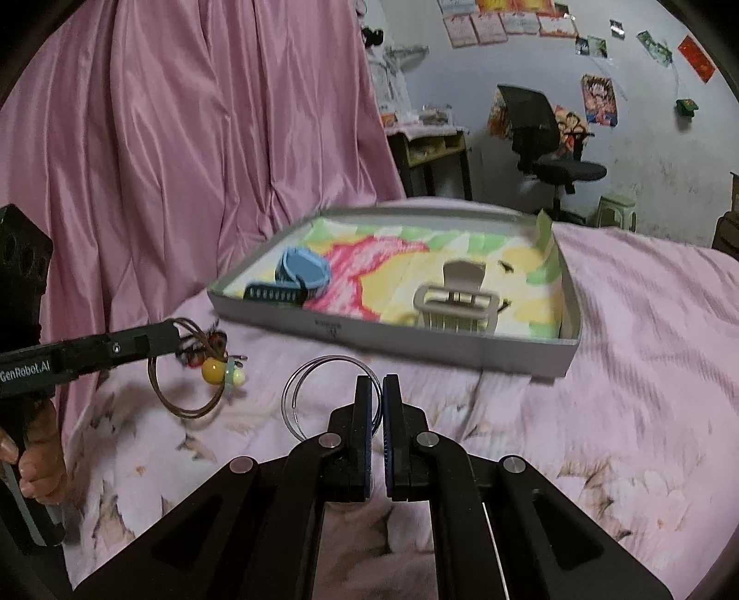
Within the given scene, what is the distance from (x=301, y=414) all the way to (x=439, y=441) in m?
0.117

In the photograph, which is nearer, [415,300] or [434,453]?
[434,453]

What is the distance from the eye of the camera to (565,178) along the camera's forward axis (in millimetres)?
1104

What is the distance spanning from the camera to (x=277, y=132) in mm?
771

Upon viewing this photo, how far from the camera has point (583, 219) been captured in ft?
4.667

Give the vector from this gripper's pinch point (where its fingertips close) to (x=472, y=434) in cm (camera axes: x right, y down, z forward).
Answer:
(5.2, 2.9, 0.5)

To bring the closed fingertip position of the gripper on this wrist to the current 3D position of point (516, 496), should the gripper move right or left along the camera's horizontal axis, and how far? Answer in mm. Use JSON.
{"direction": "right", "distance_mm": 34}

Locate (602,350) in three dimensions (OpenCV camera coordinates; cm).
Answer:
(18.3, 3.1, 16.9)

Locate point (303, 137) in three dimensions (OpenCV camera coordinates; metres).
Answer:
(-0.238, -0.608, 0.838)

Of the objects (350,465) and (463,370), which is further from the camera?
(463,370)

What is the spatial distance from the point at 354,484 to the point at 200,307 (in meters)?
0.336

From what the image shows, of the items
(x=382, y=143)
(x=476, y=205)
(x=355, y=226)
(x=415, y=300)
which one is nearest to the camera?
(x=415, y=300)

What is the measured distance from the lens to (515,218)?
1.094 feet

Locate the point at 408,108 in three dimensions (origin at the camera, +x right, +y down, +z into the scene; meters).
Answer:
(0.263, -1.450, 1.638)

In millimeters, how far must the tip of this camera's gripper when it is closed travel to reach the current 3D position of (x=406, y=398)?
54

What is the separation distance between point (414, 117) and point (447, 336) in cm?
160.1

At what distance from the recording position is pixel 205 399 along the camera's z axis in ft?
0.572

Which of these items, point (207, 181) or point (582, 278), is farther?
point (207, 181)

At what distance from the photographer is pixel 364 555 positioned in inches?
3.82

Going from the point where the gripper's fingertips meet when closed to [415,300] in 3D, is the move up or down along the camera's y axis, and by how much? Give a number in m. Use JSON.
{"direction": "up", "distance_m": 0.044}

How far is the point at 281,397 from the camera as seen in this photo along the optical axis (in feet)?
0.578

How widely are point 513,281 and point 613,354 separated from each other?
0.418 ft

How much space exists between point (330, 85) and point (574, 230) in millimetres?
1017

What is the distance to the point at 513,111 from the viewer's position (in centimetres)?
114.4

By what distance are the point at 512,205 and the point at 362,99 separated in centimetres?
138.5

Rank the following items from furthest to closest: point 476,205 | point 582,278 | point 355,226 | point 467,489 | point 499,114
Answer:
point 499,114 → point 476,205 → point 355,226 → point 582,278 → point 467,489

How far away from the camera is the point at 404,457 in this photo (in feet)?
0.239
